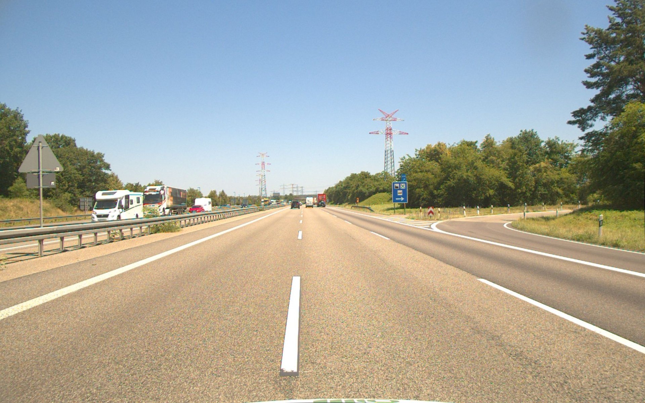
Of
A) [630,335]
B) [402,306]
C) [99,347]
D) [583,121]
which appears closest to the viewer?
[99,347]

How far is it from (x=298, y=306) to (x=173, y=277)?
12.2 feet

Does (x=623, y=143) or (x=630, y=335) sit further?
(x=623, y=143)

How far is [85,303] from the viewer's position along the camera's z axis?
26.5 feet

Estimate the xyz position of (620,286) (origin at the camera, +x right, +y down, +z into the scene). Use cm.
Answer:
(543, 157, 1006)

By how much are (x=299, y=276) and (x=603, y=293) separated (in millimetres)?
5709

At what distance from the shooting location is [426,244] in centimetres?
2002

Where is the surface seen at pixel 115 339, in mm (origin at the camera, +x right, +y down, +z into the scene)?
(-2345, 1483, 5977)

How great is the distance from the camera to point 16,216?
210 ft

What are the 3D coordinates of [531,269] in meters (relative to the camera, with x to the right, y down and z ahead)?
(4.76, 1.58, 12.66)

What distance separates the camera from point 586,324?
271 inches

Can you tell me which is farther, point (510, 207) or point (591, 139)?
point (510, 207)

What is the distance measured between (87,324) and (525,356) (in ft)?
16.6

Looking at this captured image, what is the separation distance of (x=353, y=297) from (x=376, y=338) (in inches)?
99.7

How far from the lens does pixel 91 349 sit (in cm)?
549

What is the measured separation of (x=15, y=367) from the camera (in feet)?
16.1

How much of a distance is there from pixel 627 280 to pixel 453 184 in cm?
6925

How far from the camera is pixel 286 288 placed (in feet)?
30.9

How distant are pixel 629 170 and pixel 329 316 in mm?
41001

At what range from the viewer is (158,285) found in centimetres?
966

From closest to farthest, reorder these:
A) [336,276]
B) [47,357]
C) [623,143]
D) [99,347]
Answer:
[47,357], [99,347], [336,276], [623,143]

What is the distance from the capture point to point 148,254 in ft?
49.9

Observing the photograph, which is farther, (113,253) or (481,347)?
(113,253)
